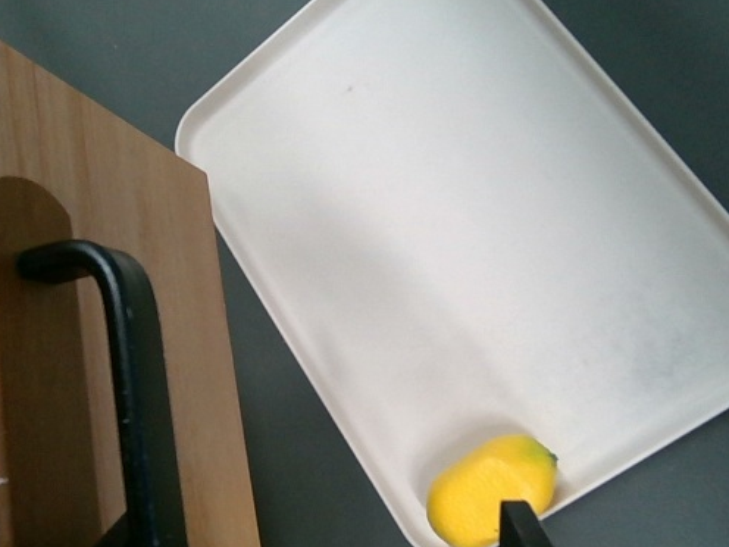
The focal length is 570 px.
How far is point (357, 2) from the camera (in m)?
0.410
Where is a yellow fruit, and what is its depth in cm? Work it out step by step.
Position in the image: (490, 491)
Edges: (434, 531), (551, 452)
Apparent span = √((551 - 434)² + (531 - 452)²) = 141 px
Actual span ≈ 8.3 cm
Depth = focal length · actual span / apparent span = 570 · 8.3 / 141 = 33.6 cm
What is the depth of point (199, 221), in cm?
25.2
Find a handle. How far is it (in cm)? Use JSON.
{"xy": [141, 403], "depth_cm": 12.2}
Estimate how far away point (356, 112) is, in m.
0.405
